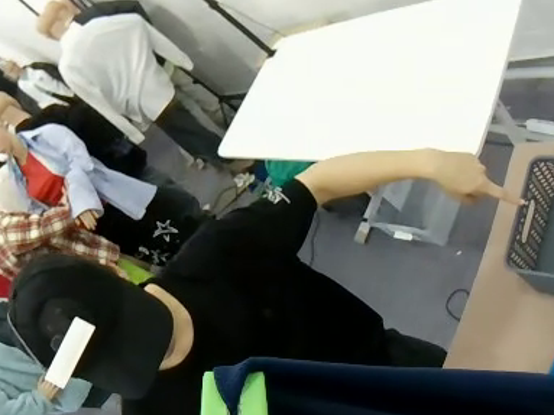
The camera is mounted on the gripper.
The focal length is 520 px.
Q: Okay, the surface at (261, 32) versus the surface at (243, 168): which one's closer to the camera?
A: the surface at (261, 32)
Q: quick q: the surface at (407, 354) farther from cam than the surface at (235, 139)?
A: no
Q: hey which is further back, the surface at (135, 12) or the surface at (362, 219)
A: the surface at (135, 12)
